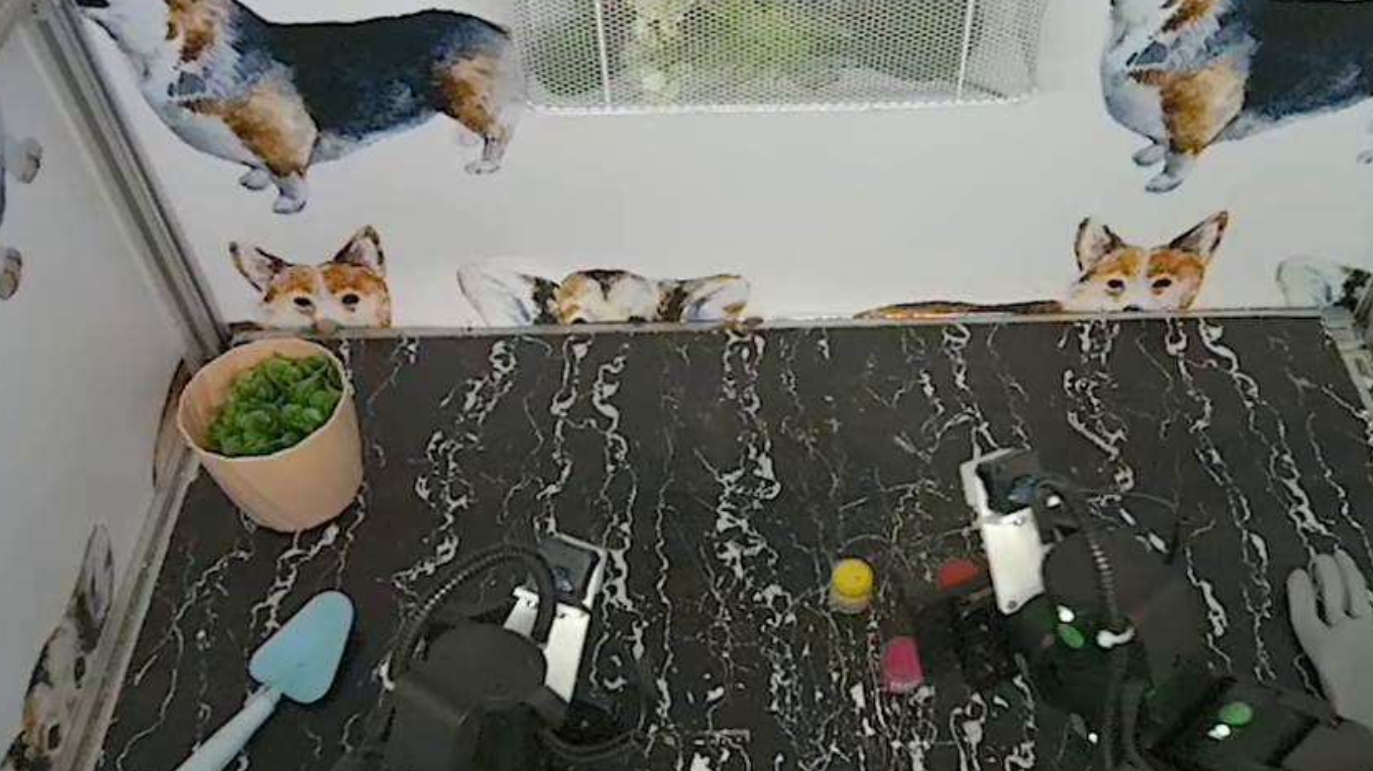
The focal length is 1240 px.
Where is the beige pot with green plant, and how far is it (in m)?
(272, 424), 1.015 m
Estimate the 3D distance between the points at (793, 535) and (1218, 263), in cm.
52.9
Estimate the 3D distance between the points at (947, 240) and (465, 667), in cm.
78.8
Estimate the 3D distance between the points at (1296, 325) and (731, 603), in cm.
64.7
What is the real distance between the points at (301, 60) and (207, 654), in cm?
50.5
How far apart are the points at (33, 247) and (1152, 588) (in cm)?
85.2
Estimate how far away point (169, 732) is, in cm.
96.7
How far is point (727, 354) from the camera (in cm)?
122.2
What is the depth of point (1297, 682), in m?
0.98
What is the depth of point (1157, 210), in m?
1.19
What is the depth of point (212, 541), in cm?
107.5
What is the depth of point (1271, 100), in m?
1.10
